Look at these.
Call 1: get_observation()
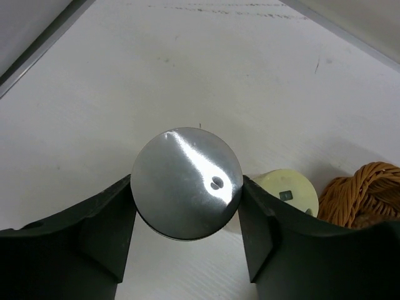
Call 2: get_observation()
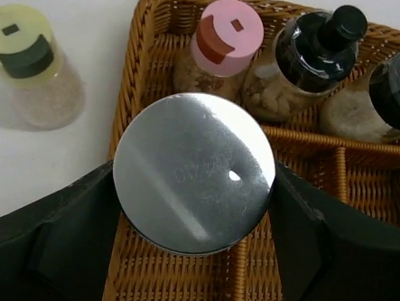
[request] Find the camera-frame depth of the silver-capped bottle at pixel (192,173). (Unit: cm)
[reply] Somewhere near 13 centimetres.
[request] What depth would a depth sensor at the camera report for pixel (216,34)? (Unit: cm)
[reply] The depth is 24 centimetres.
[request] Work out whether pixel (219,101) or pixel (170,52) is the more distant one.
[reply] Pixel (170,52), by depth.
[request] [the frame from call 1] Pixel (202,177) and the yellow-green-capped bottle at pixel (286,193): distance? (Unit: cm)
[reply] approx 8 centimetres
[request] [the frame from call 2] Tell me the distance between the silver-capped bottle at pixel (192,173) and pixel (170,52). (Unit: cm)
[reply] It comes to 25 centimetres.
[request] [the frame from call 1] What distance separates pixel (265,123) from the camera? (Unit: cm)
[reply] It's about 30 centimetres away.
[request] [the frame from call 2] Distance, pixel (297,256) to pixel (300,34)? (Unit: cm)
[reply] Approximately 19 centimetres.
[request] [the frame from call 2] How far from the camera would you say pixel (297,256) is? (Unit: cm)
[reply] Its depth is about 10 centimetres.
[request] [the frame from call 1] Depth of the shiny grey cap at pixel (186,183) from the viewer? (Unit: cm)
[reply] Looks like 12 centimetres.
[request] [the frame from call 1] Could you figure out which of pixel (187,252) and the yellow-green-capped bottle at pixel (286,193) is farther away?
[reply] I'd go with pixel (187,252).
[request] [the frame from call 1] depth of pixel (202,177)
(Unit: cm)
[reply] Roughly 12 centimetres from the viewpoint.
